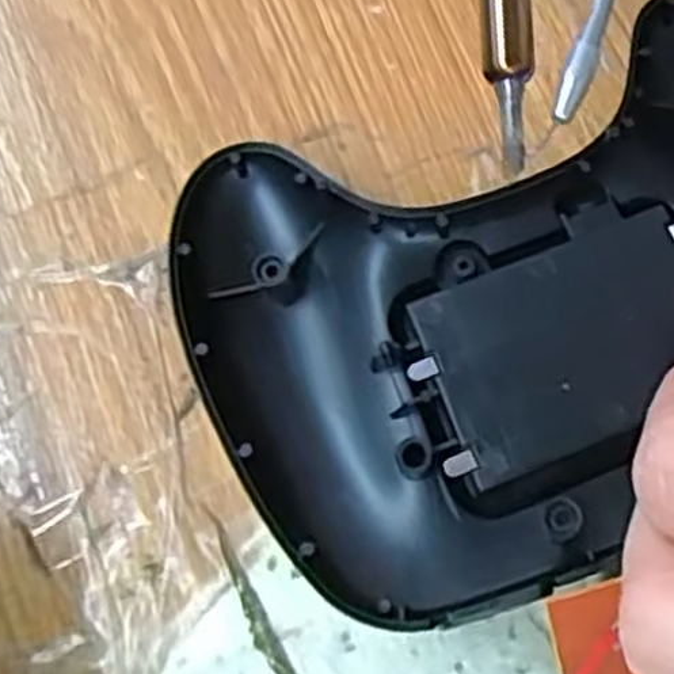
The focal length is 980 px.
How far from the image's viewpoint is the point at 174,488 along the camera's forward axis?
0.623 feet

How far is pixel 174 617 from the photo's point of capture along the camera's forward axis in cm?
18.4

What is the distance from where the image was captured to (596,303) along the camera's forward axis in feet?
0.56

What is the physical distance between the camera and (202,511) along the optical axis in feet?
0.62

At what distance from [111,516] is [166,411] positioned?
0.78 inches

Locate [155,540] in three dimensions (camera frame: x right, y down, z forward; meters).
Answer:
(-0.031, 0.035, 0.188)

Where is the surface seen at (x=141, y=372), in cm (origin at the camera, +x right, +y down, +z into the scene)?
(-3.6, 0.6, 19.6)

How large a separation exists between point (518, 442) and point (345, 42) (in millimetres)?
94

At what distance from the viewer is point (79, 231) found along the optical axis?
20.4 cm

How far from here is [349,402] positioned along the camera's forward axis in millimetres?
184

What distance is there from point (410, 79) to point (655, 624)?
0.12 m

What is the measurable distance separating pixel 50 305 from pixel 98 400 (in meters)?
0.02

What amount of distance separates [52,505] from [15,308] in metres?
0.04

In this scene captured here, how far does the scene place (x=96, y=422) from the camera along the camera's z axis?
0.638ft

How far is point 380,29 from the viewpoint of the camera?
206 mm

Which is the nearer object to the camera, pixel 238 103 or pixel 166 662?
pixel 166 662

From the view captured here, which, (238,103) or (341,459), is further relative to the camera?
(238,103)

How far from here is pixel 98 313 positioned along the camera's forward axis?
0.20 metres

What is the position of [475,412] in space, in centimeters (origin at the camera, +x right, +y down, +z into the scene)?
(2.4, 1.3, 17.0)

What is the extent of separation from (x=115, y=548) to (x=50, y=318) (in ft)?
0.15

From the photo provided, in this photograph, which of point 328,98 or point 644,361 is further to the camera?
point 328,98
